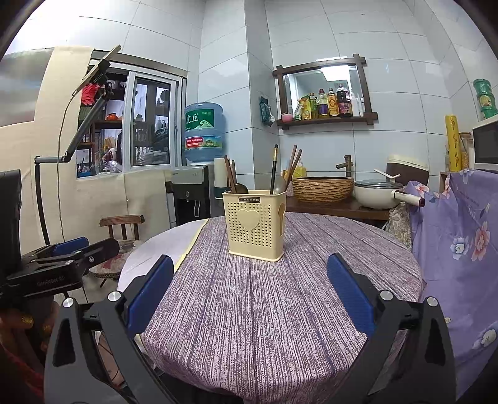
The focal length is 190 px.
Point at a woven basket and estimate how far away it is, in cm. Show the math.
Location: (317, 190)
Edges: (323, 176), (323, 202)
Apparent span = 202 - 176 = 26 px
True span ≈ 13.7 cm
Distance from the camera = focal length · true span / apparent span = 190 · 13.7 / 26 = 100.1 cm
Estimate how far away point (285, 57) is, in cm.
128.3
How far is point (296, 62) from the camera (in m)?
1.244
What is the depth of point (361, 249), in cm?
42.1
